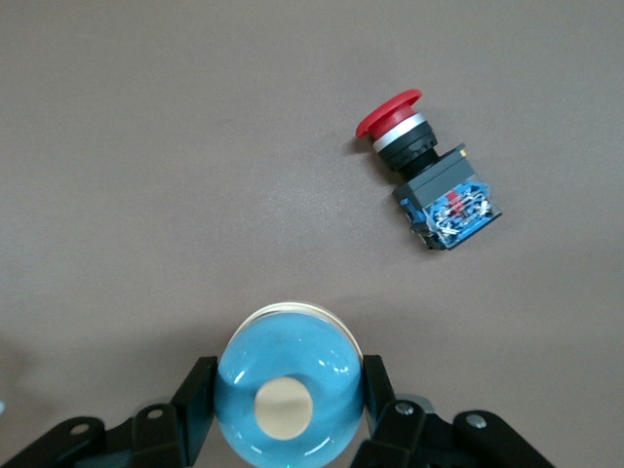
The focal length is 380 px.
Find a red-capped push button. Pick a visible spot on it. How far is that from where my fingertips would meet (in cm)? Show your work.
Where the fingertips would meet: pixel (289, 372), depth ≈ 16.4 cm
Red-capped push button: pixel (397, 109), depth ≈ 18.0 cm
Ahead = object depth - fingertip depth = 18.0 - 16.4 = 1.6 cm
Right of the fingertips ≈ 5.1 cm
Down from the fingertips ≈ -12.0 cm
Straight-line distance = √(ahead² + right² + down²) = √(1.6² + 5.1² + (-12.0)²) = 13.1 cm
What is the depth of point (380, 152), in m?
0.191
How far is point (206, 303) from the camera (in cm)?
20.3
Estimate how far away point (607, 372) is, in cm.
20.7
